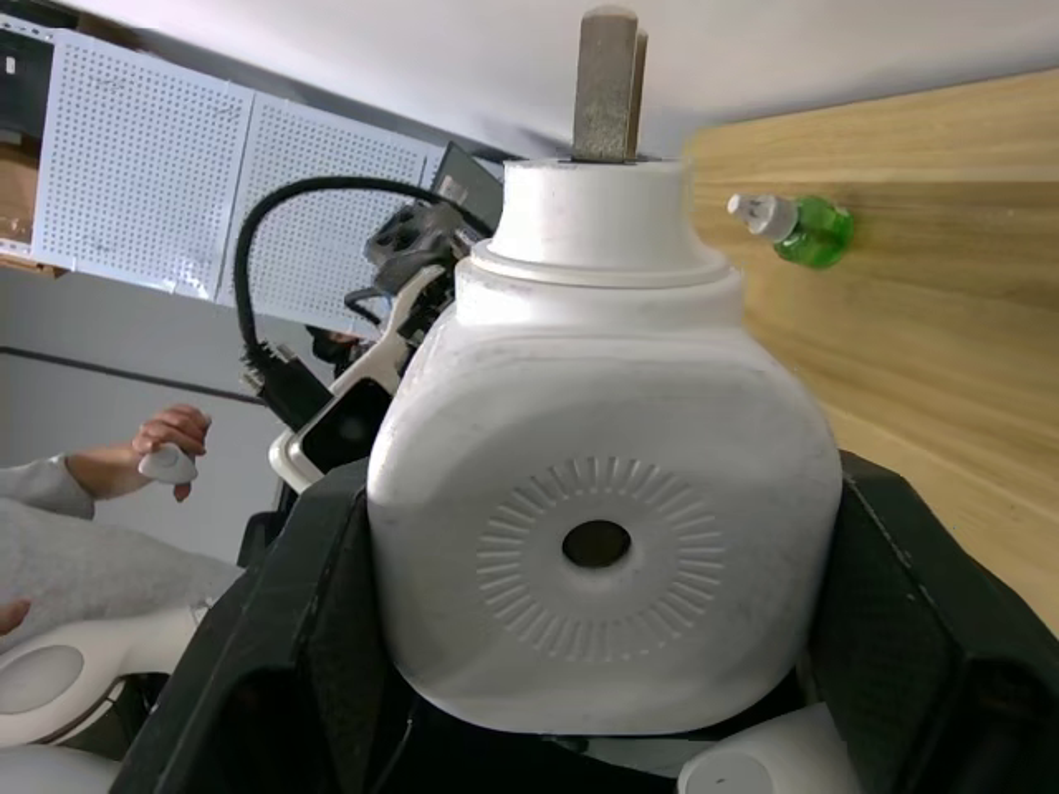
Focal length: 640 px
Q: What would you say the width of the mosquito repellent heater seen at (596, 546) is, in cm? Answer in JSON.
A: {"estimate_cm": 5.3}
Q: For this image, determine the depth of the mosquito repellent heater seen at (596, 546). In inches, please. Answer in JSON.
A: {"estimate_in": 3.1}
